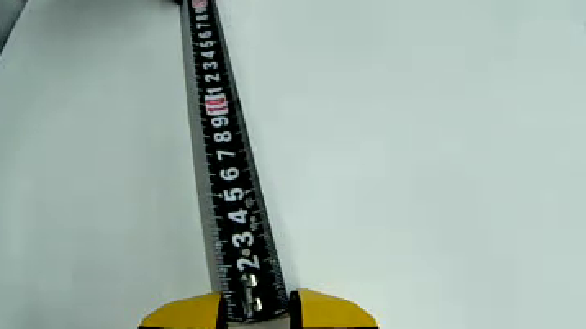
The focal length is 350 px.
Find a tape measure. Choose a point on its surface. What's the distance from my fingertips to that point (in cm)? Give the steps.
Where the fingertips would meet: pixel (269, 280), depth ≈ 12.5 cm
Tape measure: pixel (252, 290), depth ≈ 11.6 cm
Forward = object depth - fingertip depth = 11.6 - 12.5 = -0.9 cm
Right of the fingertips ≈ -0.6 cm
Down from the fingertips ≈ 0.0 cm
Straight-line distance = √(forward² + right² + down²) = √((-0.9)² + (-0.6)² + 0.0²) = 1.1 cm
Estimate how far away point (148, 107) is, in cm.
19.4
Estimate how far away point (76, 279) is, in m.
0.134
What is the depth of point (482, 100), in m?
0.183
